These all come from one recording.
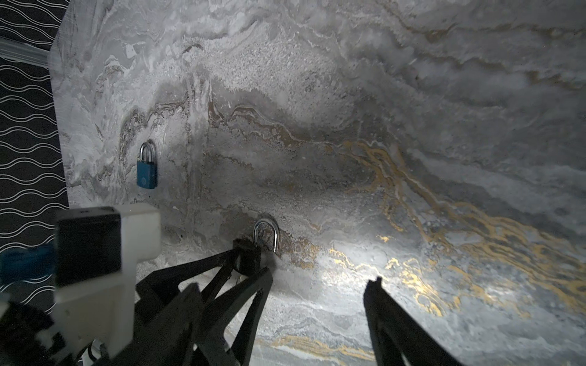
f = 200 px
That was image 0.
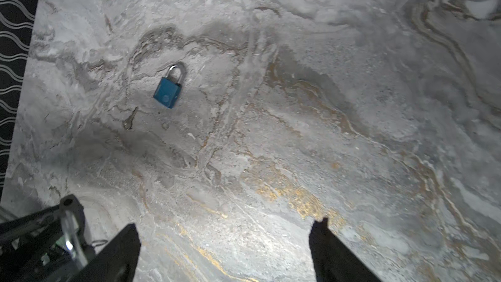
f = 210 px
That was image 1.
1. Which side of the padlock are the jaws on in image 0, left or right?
Right.
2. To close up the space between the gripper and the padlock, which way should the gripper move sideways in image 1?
Left.
